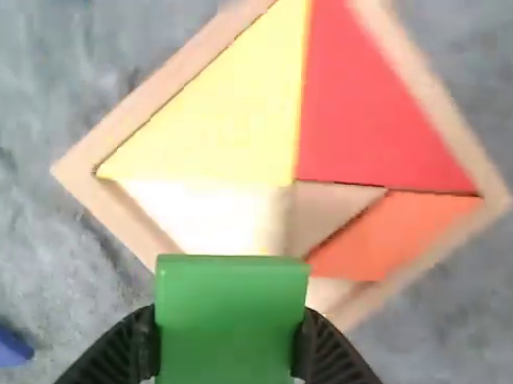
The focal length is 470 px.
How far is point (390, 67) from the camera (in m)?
0.160
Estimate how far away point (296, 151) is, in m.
0.166
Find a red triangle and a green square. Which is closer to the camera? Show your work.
Red triangle: pixel (367, 135), depth ≈ 16.6 cm
Green square: pixel (228, 310), depth ≈ 11.4 cm
Depths: 11.4 < 16.6
Closer to the camera: green square
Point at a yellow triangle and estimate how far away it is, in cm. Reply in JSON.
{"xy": [228, 127], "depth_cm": 16.2}
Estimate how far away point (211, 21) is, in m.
0.154
